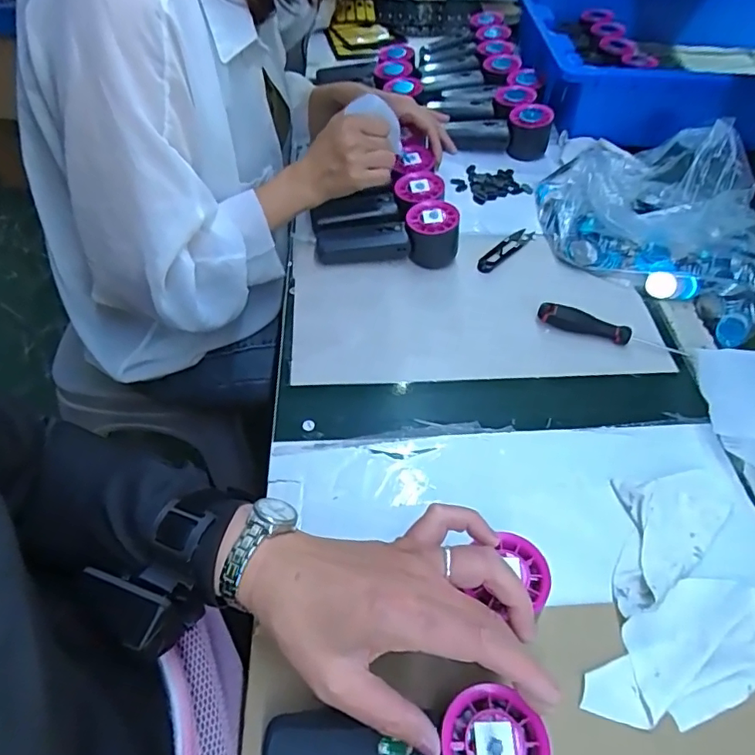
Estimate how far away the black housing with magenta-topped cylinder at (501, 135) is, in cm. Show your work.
Opposite edges: (447, 129), (551, 129)
Actual span parallel to the image plane: about 14.5 cm
Span in pixels = 551 - 447 = 104 px
Focal length: about 530 px
Distance = focal length * actual span / span in pixels = 530 * 14.5 / 104 = 73.9 cm
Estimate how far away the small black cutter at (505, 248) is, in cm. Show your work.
Opposite edges: (479, 272), (533, 231)
Actual span parallel to the image plane: about 7.9 cm
Span in pixels = sqrt((533 - 479)^2 + (272 - 231)^2) = 68 px
Distance = focal length * actual span / span in pixels = 530 * 7.9 / 68 = 61.6 cm
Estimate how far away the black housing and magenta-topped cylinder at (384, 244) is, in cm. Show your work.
Opposite edges: (316, 235), (458, 241)
Actual span parallel to the image plane: about 15.8 cm
Span in pixels = sqrt((458 - 316)^2 + (241 - 235)^2) = 142 px
Distance = focal length * actual span / span in pixels = 530 * 15.8 / 142 = 59.0 cm
